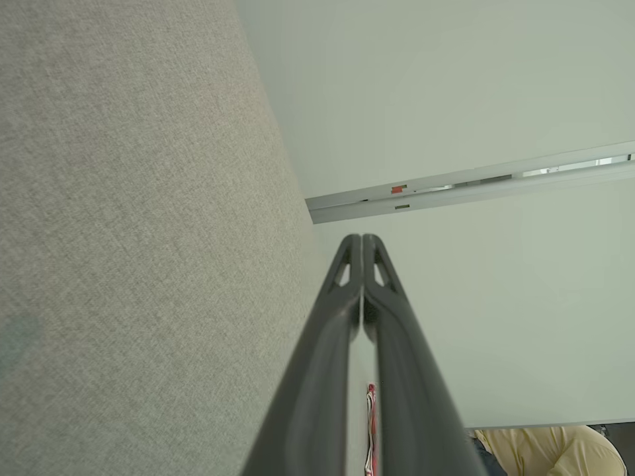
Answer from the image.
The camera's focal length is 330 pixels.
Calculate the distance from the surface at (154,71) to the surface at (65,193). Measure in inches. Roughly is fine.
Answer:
Close to 4 inches.
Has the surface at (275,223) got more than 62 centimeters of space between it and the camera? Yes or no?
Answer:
no
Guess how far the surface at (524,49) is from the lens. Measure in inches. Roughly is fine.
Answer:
About 21 inches from the camera.
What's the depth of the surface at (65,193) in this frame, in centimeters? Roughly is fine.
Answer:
The depth is 15 centimeters.
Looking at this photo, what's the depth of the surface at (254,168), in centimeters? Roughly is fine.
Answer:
I'd estimate 31 centimeters.
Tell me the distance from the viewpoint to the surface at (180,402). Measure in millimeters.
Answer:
Maybe 197 millimeters.
